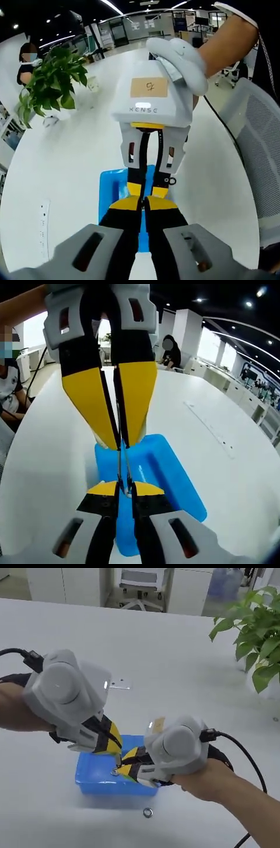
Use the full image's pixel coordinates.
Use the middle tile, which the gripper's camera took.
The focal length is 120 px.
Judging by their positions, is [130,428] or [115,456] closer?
[130,428]

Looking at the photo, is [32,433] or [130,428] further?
[32,433]

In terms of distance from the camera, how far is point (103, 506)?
63 mm

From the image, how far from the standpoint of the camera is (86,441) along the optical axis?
0.791 ft

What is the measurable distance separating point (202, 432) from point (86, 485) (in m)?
0.34

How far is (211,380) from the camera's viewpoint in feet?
8.32

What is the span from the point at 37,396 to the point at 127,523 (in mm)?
494

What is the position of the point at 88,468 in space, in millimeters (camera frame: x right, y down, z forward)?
(-89, 80, 196)

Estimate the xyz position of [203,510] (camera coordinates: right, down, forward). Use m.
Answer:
(0.091, 0.115, 0.121)

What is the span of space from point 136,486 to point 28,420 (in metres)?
0.35

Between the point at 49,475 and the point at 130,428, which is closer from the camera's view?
the point at 130,428

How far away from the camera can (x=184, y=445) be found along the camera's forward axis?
0.949ft

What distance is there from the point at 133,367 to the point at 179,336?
14.427 feet

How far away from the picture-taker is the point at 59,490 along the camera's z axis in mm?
148

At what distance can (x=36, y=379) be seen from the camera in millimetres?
2114

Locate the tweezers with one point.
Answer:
(119, 465)

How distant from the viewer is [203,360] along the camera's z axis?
3.79 metres

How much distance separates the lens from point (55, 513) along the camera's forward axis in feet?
0.38
